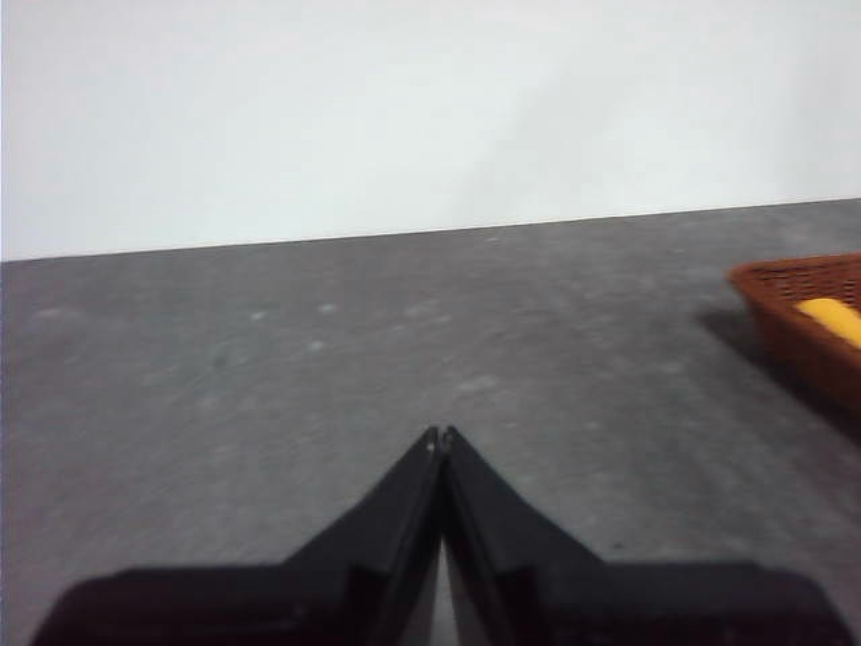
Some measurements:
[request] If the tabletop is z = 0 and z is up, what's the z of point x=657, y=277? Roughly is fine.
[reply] It's 0.00 m up.
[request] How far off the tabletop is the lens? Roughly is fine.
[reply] The camera is at 0.26 m.
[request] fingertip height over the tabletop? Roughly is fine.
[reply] The drop is 0.17 m.
